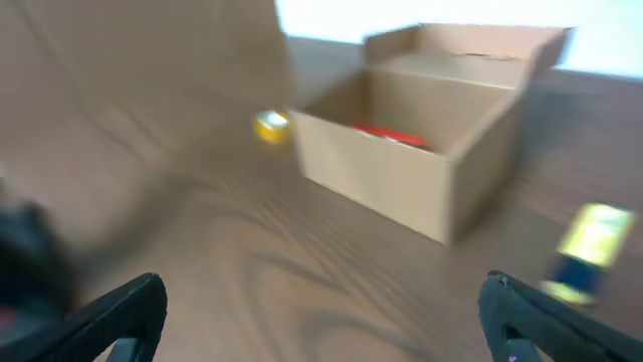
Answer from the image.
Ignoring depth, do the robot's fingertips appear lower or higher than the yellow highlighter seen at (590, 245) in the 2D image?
lower
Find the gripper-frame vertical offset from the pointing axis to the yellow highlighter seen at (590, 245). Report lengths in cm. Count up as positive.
-8.5
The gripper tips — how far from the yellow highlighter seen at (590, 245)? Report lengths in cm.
27.4
